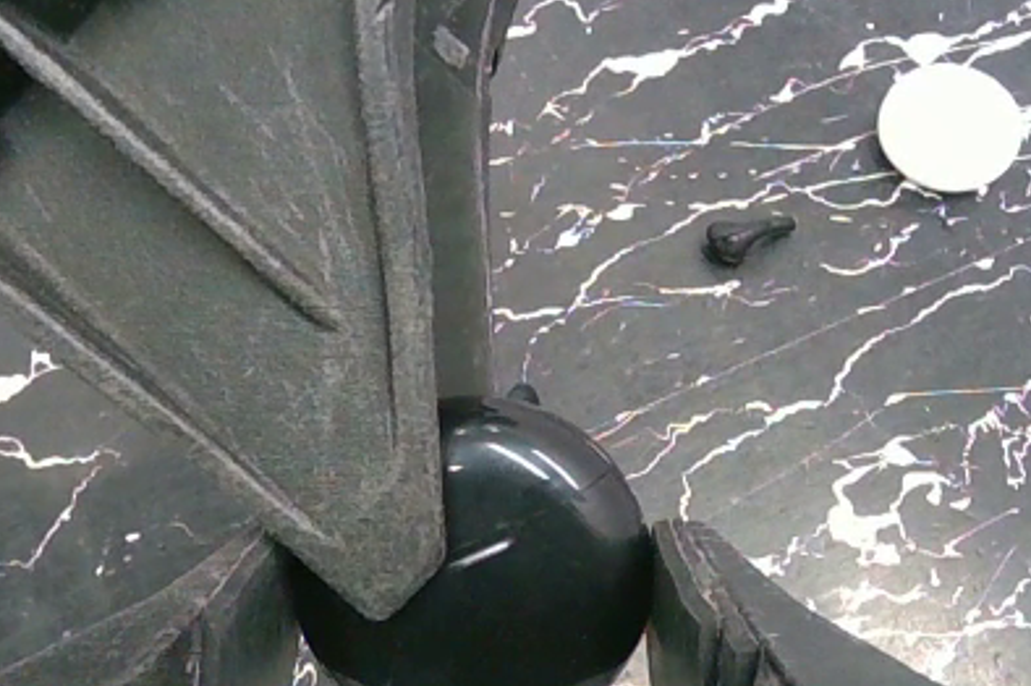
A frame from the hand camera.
[request] If the white round puck swapped spots with whatever lies at the centre of the frame, would the white round puck head right or left?
[reply] left
[request] If this photo were rotated a quarter turn clockwise, which part would the white round puck end up in, bottom or top?
[reply] bottom
